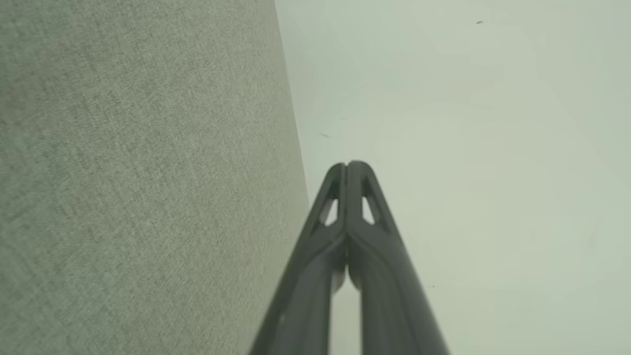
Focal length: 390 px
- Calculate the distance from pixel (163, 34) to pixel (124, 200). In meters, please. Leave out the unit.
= 0.099
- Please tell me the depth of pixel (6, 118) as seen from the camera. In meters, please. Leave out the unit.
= 0.139
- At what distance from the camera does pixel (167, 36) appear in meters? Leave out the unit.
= 0.227
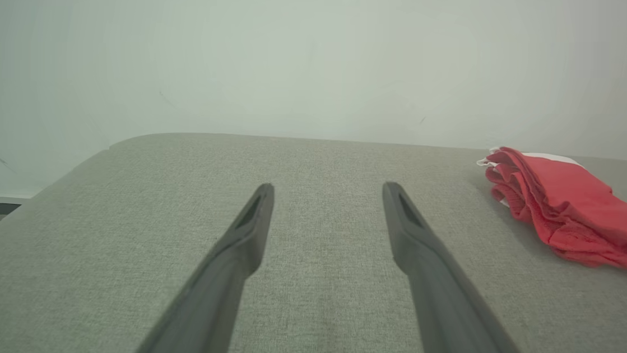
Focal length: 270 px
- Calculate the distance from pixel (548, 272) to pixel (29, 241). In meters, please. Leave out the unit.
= 0.479
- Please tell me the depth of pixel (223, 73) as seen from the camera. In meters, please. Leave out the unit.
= 0.584
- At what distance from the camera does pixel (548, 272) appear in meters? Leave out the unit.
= 0.225
